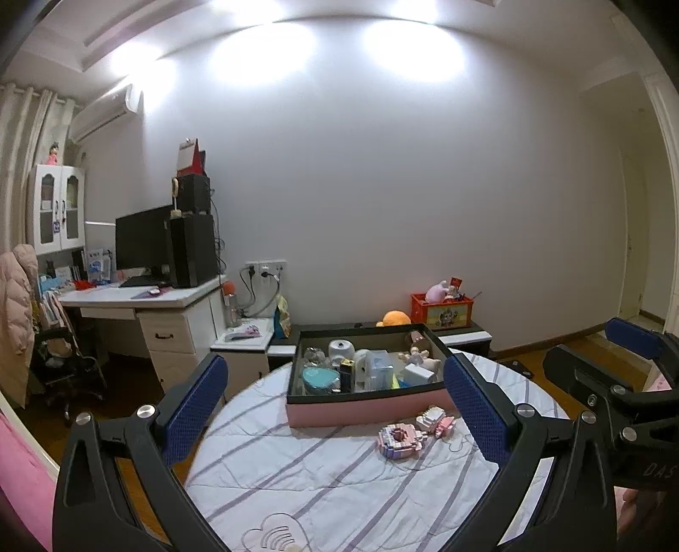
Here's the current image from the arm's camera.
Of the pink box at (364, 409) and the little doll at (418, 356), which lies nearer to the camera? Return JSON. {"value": "pink box"}
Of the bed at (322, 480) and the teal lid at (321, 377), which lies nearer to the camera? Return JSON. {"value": "bed"}
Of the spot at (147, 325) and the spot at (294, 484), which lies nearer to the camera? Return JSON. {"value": "spot at (294, 484)"}
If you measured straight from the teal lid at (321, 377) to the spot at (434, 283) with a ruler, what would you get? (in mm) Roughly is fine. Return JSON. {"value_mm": 1297}
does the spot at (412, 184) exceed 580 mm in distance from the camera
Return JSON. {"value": true}
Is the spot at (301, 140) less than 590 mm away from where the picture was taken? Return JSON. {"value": false}
